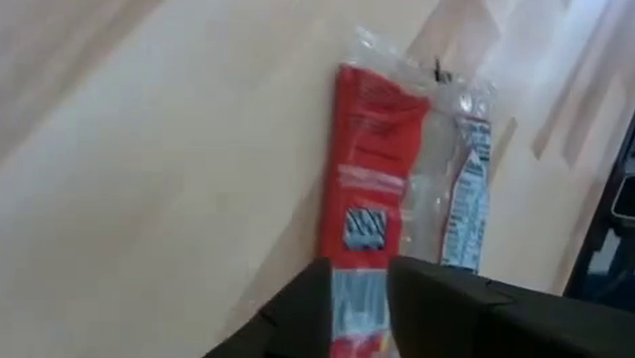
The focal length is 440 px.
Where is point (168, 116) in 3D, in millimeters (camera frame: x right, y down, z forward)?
(-51, -21, 150)

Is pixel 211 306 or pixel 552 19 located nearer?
pixel 211 306

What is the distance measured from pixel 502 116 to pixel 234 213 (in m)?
0.183

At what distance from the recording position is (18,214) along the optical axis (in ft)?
0.418

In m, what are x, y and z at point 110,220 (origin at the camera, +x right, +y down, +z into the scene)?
(-0.068, 0.014, 0.143)

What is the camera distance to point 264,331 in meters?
0.066

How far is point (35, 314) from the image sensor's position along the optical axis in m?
0.131

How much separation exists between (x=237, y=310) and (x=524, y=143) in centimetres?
21.6

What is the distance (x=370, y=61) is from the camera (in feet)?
0.660

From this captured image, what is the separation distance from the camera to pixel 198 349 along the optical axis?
0.163 meters

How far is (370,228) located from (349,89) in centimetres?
6.2

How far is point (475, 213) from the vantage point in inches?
9.90

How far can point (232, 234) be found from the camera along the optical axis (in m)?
0.168

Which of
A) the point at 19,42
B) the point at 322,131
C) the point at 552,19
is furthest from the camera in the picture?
the point at 552,19

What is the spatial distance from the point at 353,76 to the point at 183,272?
0.352 feet

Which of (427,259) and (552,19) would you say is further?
(552,19)

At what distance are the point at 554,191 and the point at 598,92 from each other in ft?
0.328

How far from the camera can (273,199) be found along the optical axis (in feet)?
0.584

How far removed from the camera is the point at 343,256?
18.8 cm

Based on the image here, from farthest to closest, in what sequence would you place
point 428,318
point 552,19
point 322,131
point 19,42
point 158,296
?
point 552,19 → point 322,131 → point 158,296 → point 19,42 → point 428,318

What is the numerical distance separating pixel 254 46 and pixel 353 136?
57 millimetres

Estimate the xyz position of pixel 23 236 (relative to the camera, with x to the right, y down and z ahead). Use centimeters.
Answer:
(-8.8, 1.7, 12.8)

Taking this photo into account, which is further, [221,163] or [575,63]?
[575,63]
